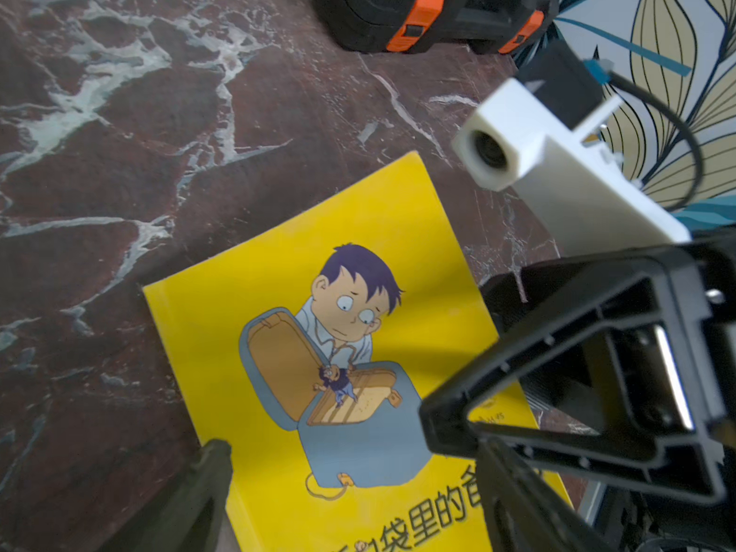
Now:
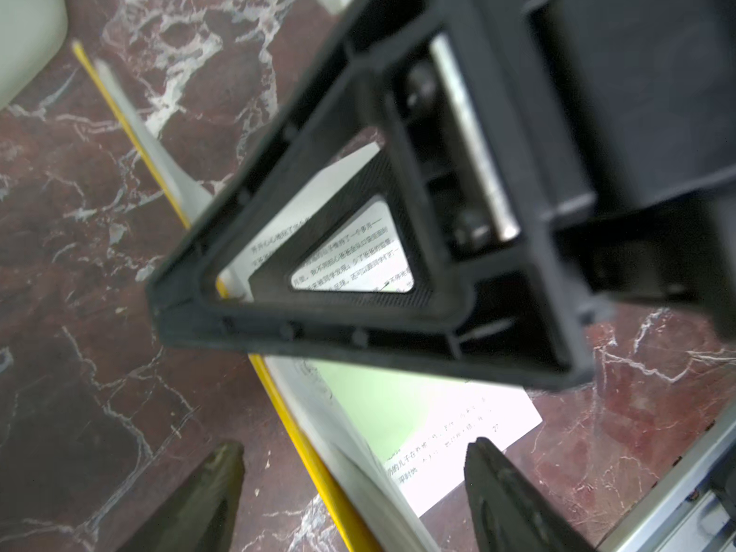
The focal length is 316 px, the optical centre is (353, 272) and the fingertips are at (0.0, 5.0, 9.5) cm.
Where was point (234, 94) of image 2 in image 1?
[180, 122]
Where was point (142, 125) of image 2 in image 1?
[33, 125]
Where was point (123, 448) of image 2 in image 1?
out of view
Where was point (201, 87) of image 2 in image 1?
[136, 102]
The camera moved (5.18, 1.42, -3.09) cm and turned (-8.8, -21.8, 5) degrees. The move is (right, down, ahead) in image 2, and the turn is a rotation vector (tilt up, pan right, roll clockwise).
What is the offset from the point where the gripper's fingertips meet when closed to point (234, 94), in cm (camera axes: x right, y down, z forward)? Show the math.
Same point in image 1: (180, 122)
Lens distortion: small
Without the rotation = (180, 122) rotated by (8.8, 21.8, -5) degrees = (294, 92)
Shift in x = 294 - 234 = 60 px
Pixels from centre = 294 - 353 = -59 px
Depth = (focal length * move right - pixels from centre * move ahead) / shift = (316 * 5.18 - (-59) * (-3.09)) / 60 = (1636.88 - 182.31) / 60 = 1454.57 / 60 = 24.2 cm
Right of the camera ≈ -9.2 cm
Down from the camera ≈ -12.8 cm
Offset = (right, down, depth) - fingertips = (-9.2, -12.8, 24.2) - (0.0, 5.0, 9.5) = (-9.2, -17.8, 14.7) cm
Is that point where the fingertips would close? no
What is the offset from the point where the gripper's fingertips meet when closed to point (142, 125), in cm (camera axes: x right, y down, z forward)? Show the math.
Same point in image 1: (33, 125)
Lens distortion: small
Without the rotation = (33, 125) rotated by (8.8, 21.8, -5) degrees = (193, 127)
Shift in x = 193 - 142 = 51 px
Pixels from centre = 193 - 353 = -160 px
Depth = (focal length * move right - pixels from centre * move ahead) / shift = (316 * 5.18 - (-160) * (-3.09)) / 51 = (1636.88 - 494.4) / 51 = 1142.48 / 51 = 22.4 cm
Right of the camera ≈ -14.9 cm
Down from the camera ≈ -9.8 cm
Offset = (right, down, depth) - fingertips = (-14.9, -9.8, 22.4) - (0.0, 5.0, 9.5) = (-14.9, -14.8, 12.9) cm
Is that point where the fingertips would close? no
